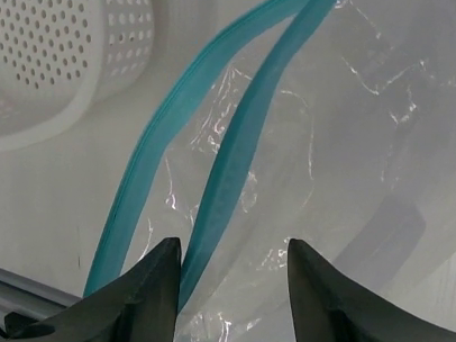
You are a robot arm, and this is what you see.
<question>In this image, is the white basket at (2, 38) less than 20 cm from the tips of the fingers?</question>
<answer>no</answer>
